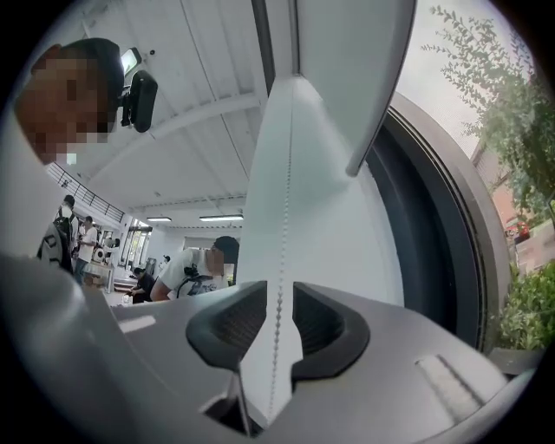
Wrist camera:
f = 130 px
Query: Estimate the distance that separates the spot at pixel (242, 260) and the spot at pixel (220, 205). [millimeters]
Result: About 3006 millimeters apart.
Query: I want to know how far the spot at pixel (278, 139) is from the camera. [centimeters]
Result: About 27.2 centimeters.
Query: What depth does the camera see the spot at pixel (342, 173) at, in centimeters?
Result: Looks like 21.9 centimeters.
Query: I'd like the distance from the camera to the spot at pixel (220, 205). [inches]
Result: 112.6 inches or so.
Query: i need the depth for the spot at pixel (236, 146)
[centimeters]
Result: I'd estimate 167.8 centimeters.
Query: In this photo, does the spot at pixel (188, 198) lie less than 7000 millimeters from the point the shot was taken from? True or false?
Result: True.
